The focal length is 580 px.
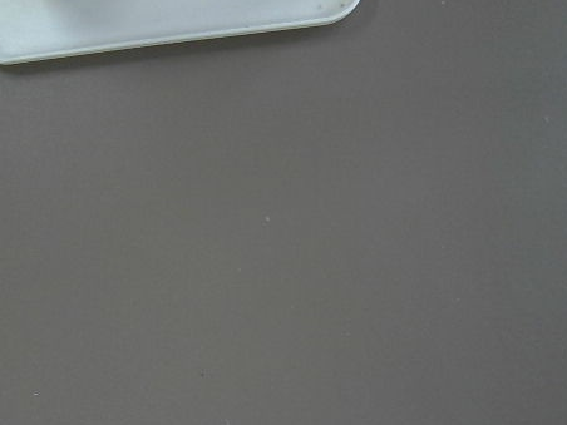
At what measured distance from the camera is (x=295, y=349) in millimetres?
411

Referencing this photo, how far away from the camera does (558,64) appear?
0.42 metres

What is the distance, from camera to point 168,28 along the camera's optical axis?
0.44m

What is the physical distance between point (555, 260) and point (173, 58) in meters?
0.31

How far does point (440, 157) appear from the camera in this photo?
0.42 meters

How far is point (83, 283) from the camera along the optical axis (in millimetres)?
423

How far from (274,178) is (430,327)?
0.501 ft

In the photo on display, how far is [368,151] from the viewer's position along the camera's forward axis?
42.4 cm

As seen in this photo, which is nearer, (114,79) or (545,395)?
(545,395)

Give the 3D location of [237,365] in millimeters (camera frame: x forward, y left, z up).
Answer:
(411, 33, -109)

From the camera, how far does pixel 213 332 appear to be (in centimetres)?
41.5

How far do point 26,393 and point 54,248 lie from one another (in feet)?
0.35

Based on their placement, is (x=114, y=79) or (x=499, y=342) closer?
(x=499, y=342)

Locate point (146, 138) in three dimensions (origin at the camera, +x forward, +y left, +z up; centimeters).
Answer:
(43.3, 10.2, 5.5)

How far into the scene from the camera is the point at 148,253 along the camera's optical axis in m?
0.42

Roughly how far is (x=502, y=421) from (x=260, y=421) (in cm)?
16.6

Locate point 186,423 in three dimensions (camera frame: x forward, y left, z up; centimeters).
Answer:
(40.8, 6.9, -15.0)

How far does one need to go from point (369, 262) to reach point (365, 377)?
81mm

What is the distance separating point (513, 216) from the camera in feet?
1.36

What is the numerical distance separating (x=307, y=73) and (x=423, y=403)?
0.25 metres
